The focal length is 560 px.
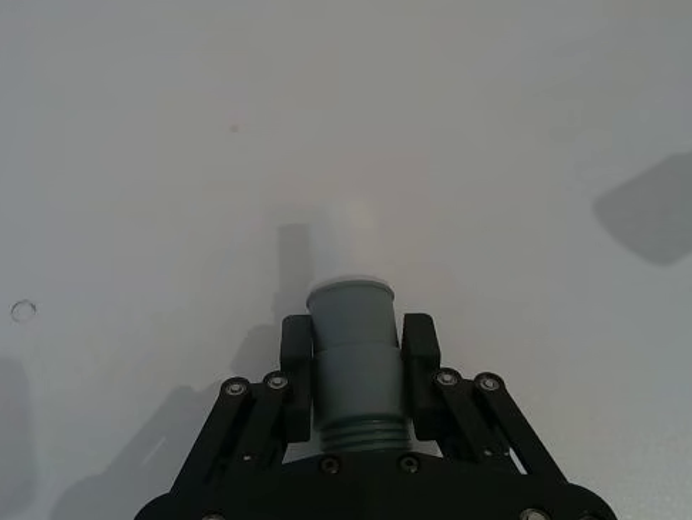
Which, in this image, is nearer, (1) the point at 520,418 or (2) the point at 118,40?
(1) the point at 520,418

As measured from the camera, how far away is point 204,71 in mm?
208

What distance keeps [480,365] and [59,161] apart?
15.7cm

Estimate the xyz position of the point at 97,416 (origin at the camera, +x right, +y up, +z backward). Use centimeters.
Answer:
(-7.5, -4.7, -16.6)

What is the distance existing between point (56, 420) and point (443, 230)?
0.441 ft

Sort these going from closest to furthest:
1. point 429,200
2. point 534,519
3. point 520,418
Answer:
1. point 534,519
2. point 520,418
3. point 429,200

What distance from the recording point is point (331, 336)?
16.6cm

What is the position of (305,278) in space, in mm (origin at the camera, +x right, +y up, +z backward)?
(-13, -6, -182)

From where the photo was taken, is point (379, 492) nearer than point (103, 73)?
Yes

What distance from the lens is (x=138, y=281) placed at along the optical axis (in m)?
0.18

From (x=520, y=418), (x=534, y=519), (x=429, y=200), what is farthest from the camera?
(x=429, y=200)

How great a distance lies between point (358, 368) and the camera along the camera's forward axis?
0.16 m

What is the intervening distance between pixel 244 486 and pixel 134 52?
17.1cm

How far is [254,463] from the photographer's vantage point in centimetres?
13.0

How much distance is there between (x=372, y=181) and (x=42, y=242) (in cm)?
11.1

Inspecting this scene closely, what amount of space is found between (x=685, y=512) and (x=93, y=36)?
25.8 centimetres

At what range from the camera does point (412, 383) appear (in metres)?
0.16

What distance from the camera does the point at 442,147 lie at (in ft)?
0.65

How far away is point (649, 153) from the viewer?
20.0cm

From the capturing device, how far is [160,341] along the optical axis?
0.17 metres

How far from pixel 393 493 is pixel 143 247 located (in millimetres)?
116

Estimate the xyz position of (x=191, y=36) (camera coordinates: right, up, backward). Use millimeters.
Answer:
(-59, 85, -214)
